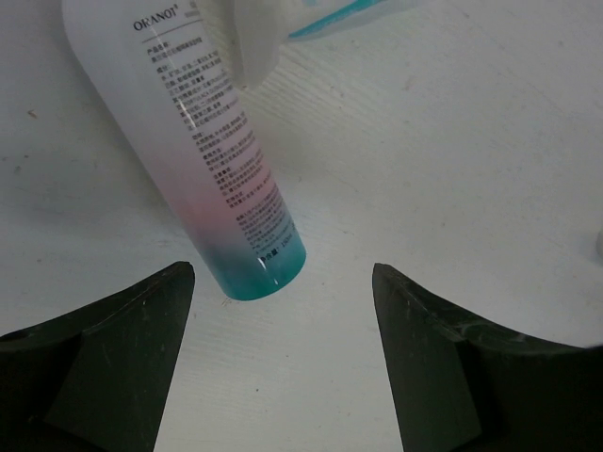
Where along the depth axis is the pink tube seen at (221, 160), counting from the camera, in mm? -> Around 134 millimetres
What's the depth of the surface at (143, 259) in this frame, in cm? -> Around 18.5 centimetres
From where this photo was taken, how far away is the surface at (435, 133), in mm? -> Around 200 millimetres
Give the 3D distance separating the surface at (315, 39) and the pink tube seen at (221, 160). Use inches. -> Around 3.0 inches
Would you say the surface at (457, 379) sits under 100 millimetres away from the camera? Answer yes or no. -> Yes
